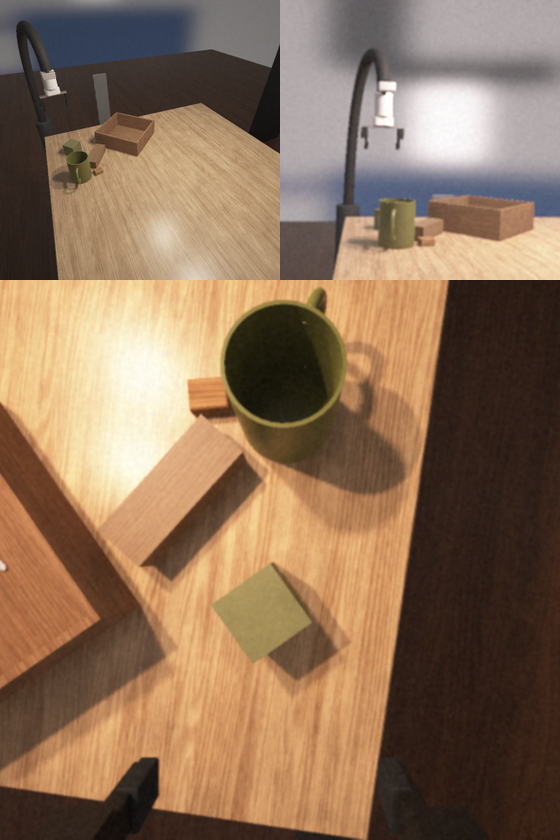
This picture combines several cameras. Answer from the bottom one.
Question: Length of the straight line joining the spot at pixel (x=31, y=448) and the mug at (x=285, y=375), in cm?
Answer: 25.1 centimetres.

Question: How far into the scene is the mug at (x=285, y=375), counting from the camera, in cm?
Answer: 38.9 centimetres.

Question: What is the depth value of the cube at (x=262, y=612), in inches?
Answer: 13.2 inches.

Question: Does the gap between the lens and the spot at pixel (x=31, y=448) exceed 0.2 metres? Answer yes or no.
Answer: Yes.

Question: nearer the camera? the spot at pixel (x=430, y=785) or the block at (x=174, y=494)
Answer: The block at (x=174, y=494).

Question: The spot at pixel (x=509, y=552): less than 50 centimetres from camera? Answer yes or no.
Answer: No.

